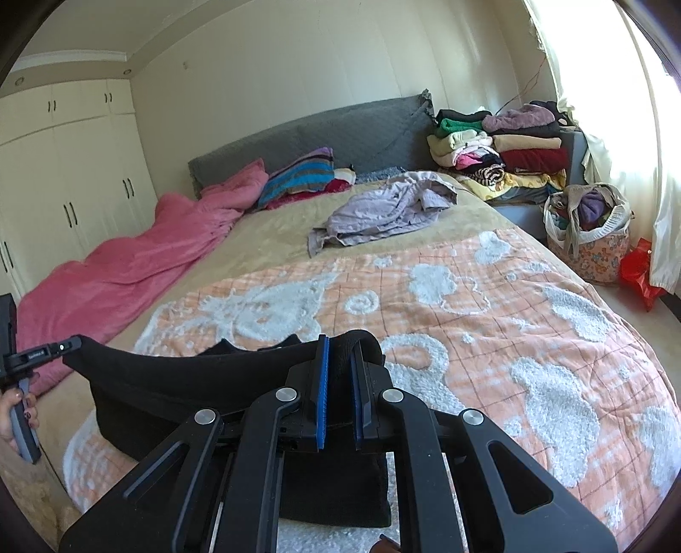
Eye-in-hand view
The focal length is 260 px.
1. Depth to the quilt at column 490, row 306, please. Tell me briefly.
0.355 m.
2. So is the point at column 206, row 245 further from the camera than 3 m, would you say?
No.
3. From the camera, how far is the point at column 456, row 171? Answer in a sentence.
I'd estimate 1.383 m.
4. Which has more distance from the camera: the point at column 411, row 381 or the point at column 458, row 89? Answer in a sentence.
The point at column 458, row 89, it's more distant.
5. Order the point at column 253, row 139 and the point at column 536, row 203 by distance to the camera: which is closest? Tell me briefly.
The point at column 536, row 203.
